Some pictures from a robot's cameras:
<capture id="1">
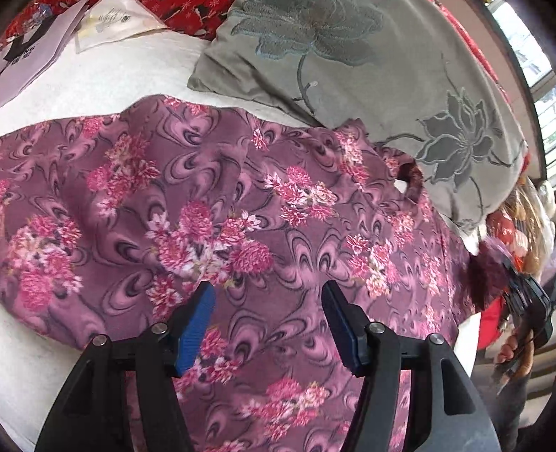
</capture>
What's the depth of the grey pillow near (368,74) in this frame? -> About 180 millimeters.
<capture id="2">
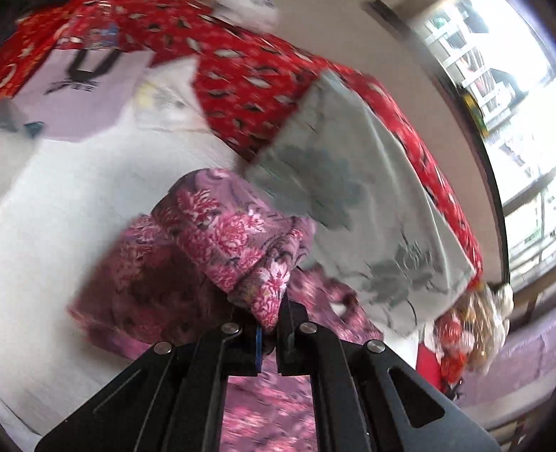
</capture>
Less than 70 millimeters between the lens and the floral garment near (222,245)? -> No.
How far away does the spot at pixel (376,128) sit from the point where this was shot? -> About 275 millimeters.
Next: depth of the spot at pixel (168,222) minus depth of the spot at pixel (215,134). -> About -300 millimeters.
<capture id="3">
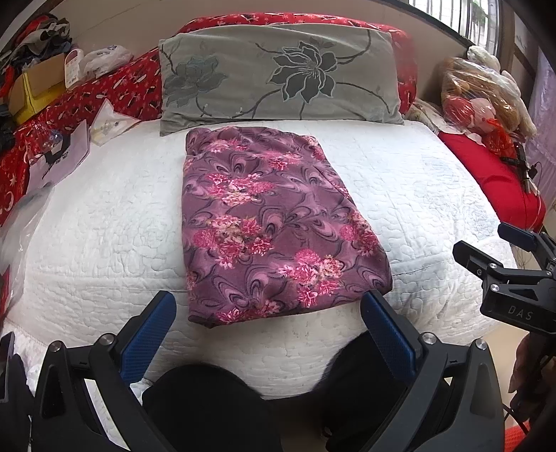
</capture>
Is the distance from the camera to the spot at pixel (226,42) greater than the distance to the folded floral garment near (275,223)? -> Yes.
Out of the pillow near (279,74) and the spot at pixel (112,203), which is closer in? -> The spot at pixel (112,203).
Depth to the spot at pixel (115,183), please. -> About 311 millimeters.
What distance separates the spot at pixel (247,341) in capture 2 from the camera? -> About 79 millimeters.
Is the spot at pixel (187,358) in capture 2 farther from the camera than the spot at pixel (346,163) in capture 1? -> No.
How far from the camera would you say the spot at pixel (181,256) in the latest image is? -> About 234 millimeters.
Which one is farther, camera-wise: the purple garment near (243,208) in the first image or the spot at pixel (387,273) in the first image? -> The spot at pixel (387,273) in the first image.
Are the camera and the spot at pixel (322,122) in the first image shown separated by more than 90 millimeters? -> Yes.
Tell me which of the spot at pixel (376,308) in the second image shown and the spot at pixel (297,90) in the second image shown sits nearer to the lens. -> The spot at pixel (297,90) in the second image shown.
